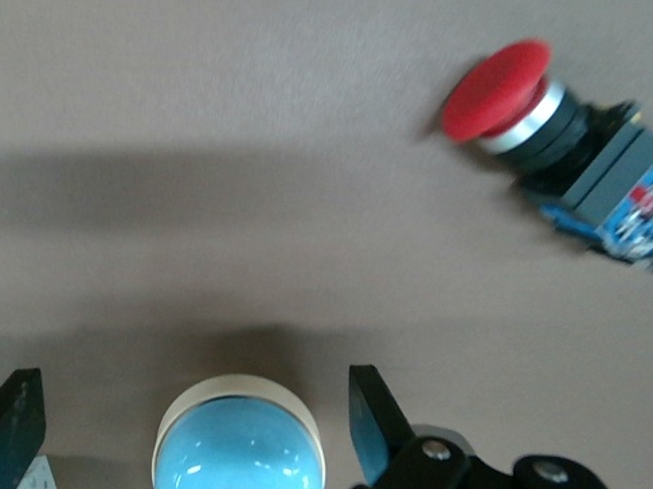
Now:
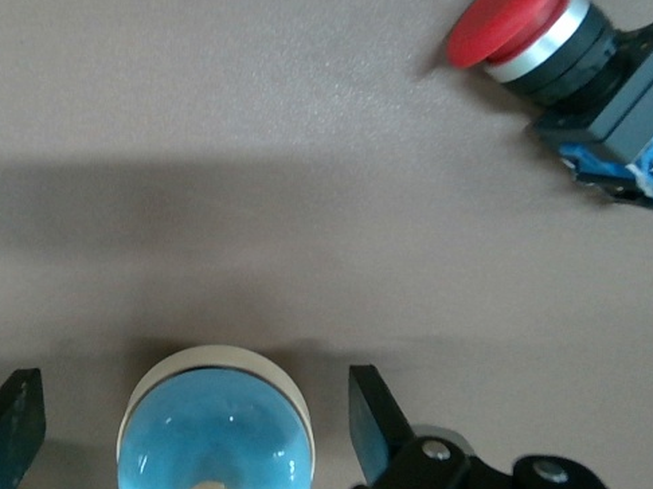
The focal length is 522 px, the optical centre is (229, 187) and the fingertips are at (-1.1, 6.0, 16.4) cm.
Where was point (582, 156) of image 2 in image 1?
[559, 216]
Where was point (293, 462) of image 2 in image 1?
[306, 478]
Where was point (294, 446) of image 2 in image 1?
[306, 462]
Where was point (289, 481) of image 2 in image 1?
out of view
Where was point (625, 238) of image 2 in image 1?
[595, 282]
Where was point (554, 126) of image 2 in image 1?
[535, 189]
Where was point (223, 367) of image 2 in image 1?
[242, 395]
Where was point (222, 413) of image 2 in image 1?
[244, 437]
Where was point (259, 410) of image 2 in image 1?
[276, 433]
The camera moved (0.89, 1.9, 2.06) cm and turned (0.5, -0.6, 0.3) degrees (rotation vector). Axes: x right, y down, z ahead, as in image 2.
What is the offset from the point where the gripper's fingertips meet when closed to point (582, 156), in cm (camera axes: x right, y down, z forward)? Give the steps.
In image 1: (559, 216)
Lens distortion: small
Without the rotation = (559, 216) rotated by (-0.5, 0.6, -0.3) degrees = (567, 219)
Shift in y = 219 - 156 = 63 px
Pixels from centre = 219 - 187 = 32 px
Depth = (focal length * move down - pixels from centre * move ahead) / shift = (522 * 1.9 - 32 * 2.06) / 63 = (991.8 - 65.92) / 63 = 925.88 / 63 = 14.7 cm
Right of the camera ≈ 10.1 cm
Down from the camera ≈ -0.9 cm
From the fingertips = (right, down, depth) - fingertips = (10.1, -0.9, 14.7) - (-1.1, 6.0, 16.4) = (11.2, -6.9, -1.7) cm
Is that point where the fingertips would close? no
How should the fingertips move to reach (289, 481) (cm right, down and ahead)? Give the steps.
In image 1: out of view, so can't triangulate
Estimated depth ≈ 14.5 cm
Right of the camera = (x - centre x) * depth / focal length = (289 - 229) * 14.5 / 522 = 1.7 cm
Down from the camera = (y - centre y) * depth / focal length = (481 - 187) * 14.5 / 522 = 8.2 cm
From the fingertips = (right, down, depth) - fingertips = (1.7, 8.2, 14.5) - (-1.1, 6.0, 16.4) = (2.8, 2.2, -1.9) cm
Is that point where the fingertips would close? no
